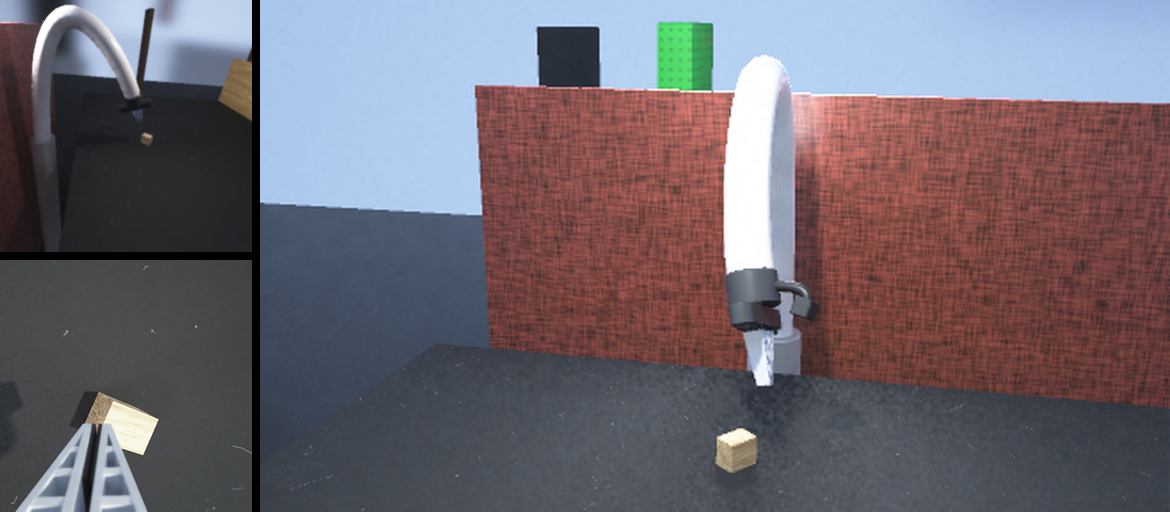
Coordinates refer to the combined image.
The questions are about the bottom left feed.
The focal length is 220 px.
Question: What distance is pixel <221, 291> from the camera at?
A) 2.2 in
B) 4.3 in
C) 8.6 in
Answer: C

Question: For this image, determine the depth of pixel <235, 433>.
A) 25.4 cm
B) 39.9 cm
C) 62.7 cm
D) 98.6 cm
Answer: A

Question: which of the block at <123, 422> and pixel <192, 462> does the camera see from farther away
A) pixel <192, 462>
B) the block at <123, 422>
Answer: A

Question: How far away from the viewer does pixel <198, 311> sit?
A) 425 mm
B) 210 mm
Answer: B

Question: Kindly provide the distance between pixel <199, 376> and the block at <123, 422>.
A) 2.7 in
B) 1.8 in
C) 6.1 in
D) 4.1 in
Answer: D

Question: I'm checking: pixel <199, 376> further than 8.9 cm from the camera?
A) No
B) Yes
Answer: B

